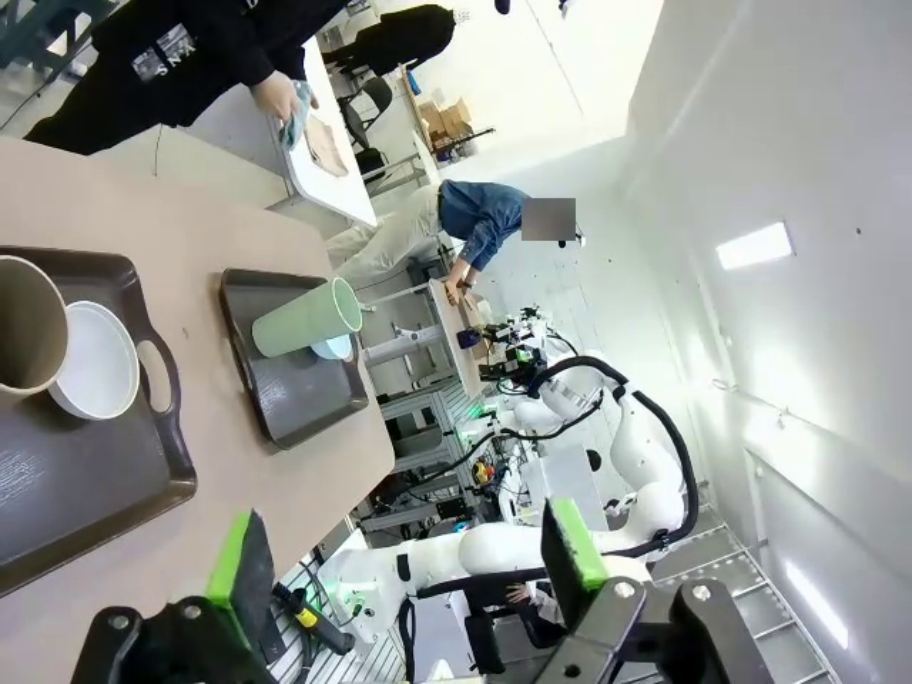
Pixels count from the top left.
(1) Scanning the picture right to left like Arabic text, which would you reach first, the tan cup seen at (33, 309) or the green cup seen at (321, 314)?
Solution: the green cup
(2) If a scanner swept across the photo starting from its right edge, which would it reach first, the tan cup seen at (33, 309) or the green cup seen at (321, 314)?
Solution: the green cup
